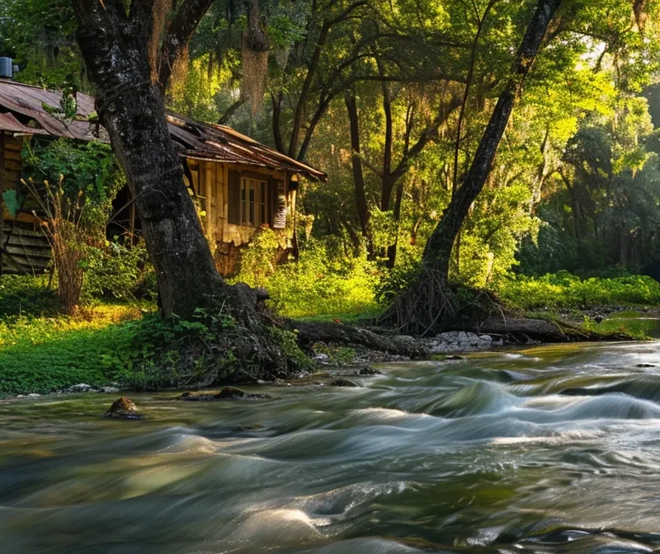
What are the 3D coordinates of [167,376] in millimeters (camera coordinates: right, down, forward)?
(-1740, 1062, 9188)

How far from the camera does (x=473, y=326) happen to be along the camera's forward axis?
14.6 meters

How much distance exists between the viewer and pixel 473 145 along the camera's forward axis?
23062 mm

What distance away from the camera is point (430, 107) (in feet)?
83.6

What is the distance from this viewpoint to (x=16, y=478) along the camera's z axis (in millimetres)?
5184

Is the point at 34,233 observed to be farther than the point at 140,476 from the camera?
Yes

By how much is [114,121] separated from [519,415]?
220 inches

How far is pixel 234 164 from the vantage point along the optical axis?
24.0m

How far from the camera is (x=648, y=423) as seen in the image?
6.60 meters

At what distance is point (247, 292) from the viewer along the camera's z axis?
33.2 ft

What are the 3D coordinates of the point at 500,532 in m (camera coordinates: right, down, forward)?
(0.77, 1.16, 3.90)

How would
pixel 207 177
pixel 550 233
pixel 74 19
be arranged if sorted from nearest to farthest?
pixel 74 19 < pixel 207 177 < pixel 550 233

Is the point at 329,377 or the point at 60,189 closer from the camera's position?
the point at 329,377

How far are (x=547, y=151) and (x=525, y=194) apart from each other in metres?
11.3

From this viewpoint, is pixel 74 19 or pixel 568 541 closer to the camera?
pixel 568 541

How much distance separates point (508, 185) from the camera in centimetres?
3067

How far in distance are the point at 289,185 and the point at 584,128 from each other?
23.0 metres

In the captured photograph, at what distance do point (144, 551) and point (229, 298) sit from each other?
5970 millimetres

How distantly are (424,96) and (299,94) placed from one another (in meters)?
7.13

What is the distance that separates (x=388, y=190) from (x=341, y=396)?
21660 mm

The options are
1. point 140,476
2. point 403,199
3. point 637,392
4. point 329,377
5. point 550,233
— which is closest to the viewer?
point 140,476

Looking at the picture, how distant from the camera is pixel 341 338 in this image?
12.0 metres

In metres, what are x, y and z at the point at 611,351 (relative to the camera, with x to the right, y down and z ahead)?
(3.87, 1.03, 11.83)
